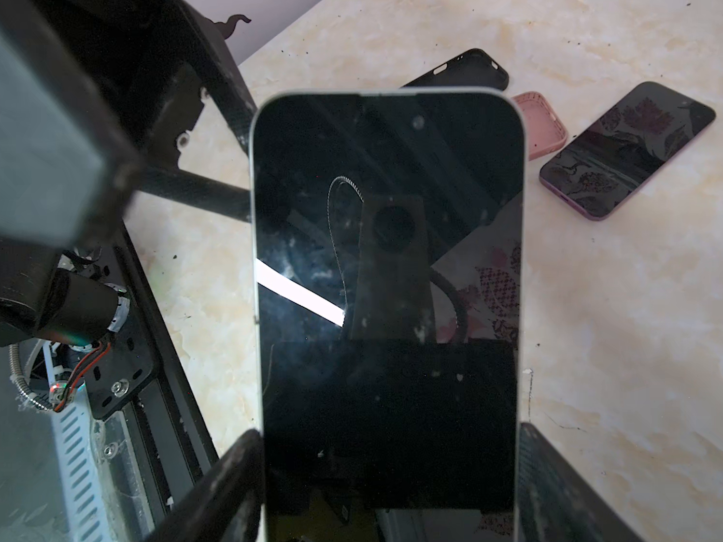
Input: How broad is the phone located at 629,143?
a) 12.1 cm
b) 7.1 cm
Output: b
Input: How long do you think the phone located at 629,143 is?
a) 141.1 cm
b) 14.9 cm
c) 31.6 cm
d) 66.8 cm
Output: b
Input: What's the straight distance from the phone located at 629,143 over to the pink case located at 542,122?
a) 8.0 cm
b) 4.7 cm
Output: a
